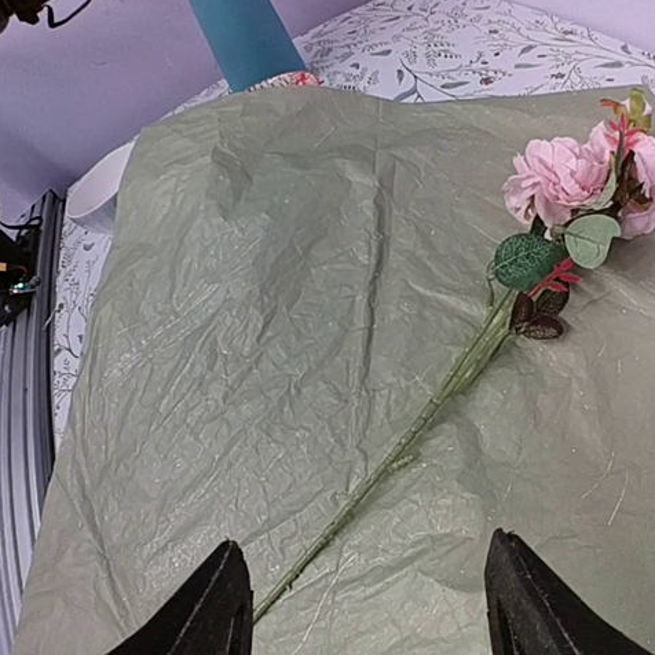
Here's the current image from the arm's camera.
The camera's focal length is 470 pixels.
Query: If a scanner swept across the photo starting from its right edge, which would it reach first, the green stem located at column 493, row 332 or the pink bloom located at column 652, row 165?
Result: The pink bloom
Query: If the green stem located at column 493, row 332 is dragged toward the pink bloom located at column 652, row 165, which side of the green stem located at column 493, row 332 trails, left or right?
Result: Left
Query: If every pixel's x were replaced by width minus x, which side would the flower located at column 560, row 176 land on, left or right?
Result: Left
